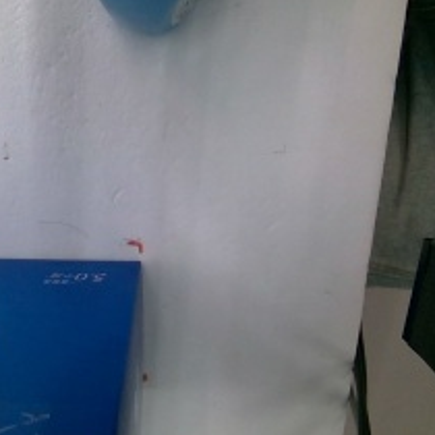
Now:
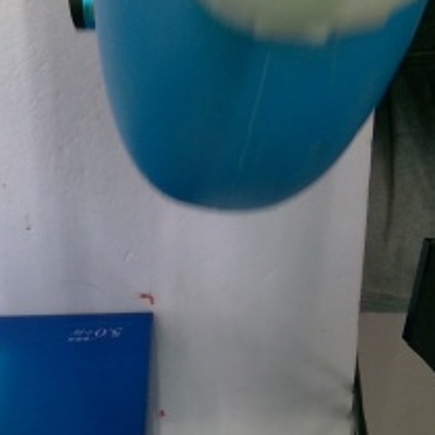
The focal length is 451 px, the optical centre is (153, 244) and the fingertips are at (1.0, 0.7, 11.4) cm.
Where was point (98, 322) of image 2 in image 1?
[80, 267]
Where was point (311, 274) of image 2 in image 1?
[318, 230]
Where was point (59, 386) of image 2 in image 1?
[29, 325]
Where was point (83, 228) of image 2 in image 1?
[68, 161]
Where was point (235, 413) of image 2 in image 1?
[223, 384]
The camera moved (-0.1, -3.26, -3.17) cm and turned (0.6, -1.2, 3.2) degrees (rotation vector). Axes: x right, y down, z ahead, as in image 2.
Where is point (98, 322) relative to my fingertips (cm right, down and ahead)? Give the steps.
Match in image 1: (80, 267)
Lens distortion: small
Without the rotation = (80, 267) rotated by (-0.6, 1.2, -3.2) degrees = (91, 275)
Shift in y = 275 - 322 = -47 px
Pixels from centre = 275 - 244 = 31 px
Depth = (focal length * move down - pixels from centre * move ahead) / shift = (451 * (-3.26) - 31 * (-3.17)) / (-47) = (-1470.26 - (-98.27)) / (-47) = -1371.99 / (-47) = 29.2 cm
Right of the camera = (x - centre x) * depth / focal length = (98 - 153) * 29.2 / 451 = -3.6 cm
Down from the camera = (y - centre y) * depth / focal length = (322 - 244) * 29.2 / 451 = 5.1 cm
Offset = (right, down, depth) - fingertips = (-3.6, 5.1, 29.2) - (1.0, 0.7, 11.4) = (-4.6, 4.4, 17.8) cm
Between the fingers? no
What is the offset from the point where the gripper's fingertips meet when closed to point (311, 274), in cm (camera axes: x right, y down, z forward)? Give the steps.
Match in image 1: (318, 230)
Lens distortion: small
Without the rotation = (318, 230) rotated by (-0.6, 1.2, -3.2) degrees = (328, 225)
Shift in y = 225 - 274 = -49 px
Pixels from centre = 225 - 244 = -19 px
Depth = (focal length * move down - pixels from centre * move ahead) / shift = (451 * (-3.26) - (-19) * (-3.17)) / (-49) = (-1470.26 - 60.23) / (-49) = -1530.49 / (-49) = 31.2 cm
Right of the camera = (x - centre x) * depth / focal length = (311 - 153) * 31.2 / 451 = 10.9 cm
Down from the camera = (y - centre y) * depth / focal length = (274 - 244) * 31.2 / 451 = 2.1 cm
Offset = (right, down, depth) - fingertips = (10.9, 2.1, 31.2) - (1.0, 0.7, 11.4) = (9.9, 1.4, 19.8) cm
Between the fingers? no
